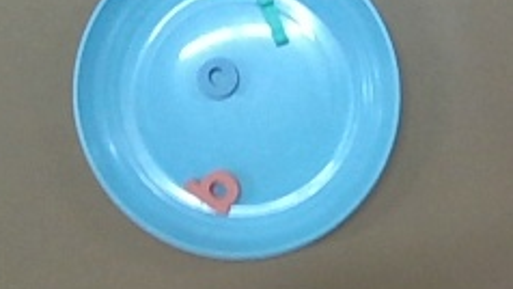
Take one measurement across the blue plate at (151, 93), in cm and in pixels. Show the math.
Actual span ≈ 19.8 cm
Opposite edges: (74, 95), (401, 95)
Span in the image = 401 - 74 = 327 px
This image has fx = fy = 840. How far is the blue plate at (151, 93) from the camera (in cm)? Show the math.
Depth = focal length · actual span / span in the image = 840 · 19.8 / 327 = 50.9 cm
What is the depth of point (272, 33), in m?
0.52
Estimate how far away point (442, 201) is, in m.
0.54
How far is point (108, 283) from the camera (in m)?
0.54
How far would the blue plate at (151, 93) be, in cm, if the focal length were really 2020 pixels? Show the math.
Depth = focal length · actual span / span in the image = 2020 · 19.8 / 327 = 122.3 cm
